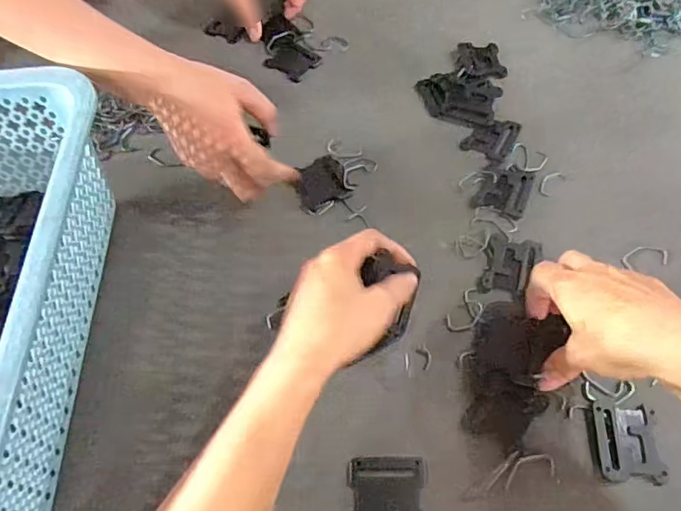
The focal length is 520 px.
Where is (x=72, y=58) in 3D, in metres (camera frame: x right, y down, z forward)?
(-0.202, -0.149, 0.403)

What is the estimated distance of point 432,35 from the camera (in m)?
0.557

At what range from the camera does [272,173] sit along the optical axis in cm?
41.1

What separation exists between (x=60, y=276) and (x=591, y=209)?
413mm

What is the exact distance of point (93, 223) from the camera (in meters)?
0.414

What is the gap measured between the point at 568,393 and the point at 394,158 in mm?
251

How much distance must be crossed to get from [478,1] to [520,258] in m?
0.330

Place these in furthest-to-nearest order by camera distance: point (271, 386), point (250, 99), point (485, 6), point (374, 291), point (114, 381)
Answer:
point (485, 6) > point (250, 99) > point (114, 381) > point (374, 291) > point (271, 386)

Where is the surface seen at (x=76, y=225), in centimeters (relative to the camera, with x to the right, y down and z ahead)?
(-18.9, -2.1, 38.2)

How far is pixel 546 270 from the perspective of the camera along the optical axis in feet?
1.172

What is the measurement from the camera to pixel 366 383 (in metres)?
0.372

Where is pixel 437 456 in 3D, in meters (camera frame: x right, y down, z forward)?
(0.066, 0.135, 0.347)

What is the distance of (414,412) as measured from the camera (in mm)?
362

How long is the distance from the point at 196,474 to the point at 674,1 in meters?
0.646

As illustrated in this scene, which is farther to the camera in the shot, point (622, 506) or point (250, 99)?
point (250, 99)

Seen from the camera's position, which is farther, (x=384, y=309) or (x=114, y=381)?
(x=114, y=381)

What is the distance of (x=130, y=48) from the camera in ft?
1.327

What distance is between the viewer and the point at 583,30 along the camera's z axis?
555 millimetres

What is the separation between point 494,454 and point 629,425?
9.3 cm

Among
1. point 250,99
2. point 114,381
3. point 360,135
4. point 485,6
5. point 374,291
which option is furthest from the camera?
point 485,6

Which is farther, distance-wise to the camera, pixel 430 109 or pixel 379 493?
pixel 430 109

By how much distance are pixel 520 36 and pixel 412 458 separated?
446mm

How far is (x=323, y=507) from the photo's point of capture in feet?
1.091
